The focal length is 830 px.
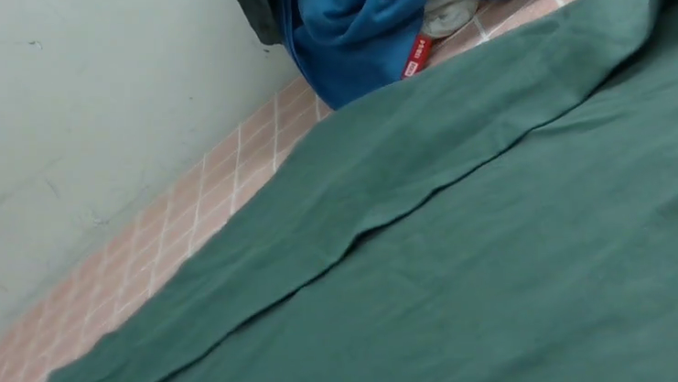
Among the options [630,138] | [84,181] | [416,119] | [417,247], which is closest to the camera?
[630,138]

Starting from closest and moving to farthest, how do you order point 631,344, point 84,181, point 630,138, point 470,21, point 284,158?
point 631,344 → point 630,138 → point 470,21 → point 284,158 → point 84,181

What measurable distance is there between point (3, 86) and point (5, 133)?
1.94 inches

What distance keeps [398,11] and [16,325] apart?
1.925 feet

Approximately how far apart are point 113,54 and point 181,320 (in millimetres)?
306

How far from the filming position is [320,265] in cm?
48.9

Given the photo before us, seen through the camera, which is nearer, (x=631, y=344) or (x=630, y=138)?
(x=631, y=344)

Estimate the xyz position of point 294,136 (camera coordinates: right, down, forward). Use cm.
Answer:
(-3.7, -4.5, 68.3)

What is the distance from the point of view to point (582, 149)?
15.74 inches

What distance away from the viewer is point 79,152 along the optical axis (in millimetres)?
812

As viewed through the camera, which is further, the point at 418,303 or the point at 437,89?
the point at 437,89

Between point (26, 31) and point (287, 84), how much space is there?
0.775ft

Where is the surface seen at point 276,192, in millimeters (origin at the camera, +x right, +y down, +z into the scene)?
(-45, 1, 593)

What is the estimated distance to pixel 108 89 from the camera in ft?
2.561

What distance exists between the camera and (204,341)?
1.725ft

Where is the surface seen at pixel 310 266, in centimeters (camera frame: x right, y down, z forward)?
(-1.7, 4.5, 49.6)

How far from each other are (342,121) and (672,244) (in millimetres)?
277

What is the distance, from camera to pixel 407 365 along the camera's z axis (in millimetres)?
379

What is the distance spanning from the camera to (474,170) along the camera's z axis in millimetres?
454

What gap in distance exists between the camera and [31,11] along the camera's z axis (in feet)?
2.409

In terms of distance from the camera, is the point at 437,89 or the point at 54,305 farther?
the point at 54,305

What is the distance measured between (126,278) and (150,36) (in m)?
0.219

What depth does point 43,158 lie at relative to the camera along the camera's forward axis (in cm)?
81.1
